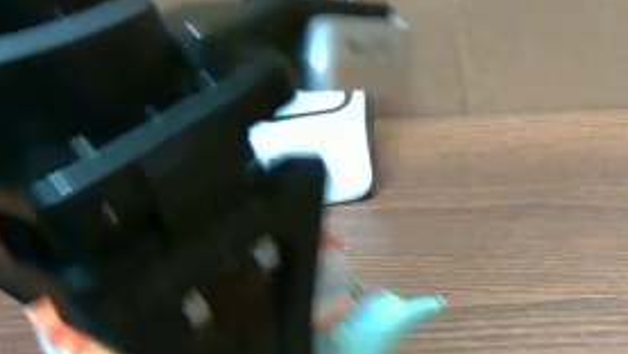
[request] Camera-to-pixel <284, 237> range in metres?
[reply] 0.179
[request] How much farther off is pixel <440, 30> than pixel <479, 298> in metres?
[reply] 0.208
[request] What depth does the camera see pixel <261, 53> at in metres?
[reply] 0.174
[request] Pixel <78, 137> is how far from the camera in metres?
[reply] 0.161
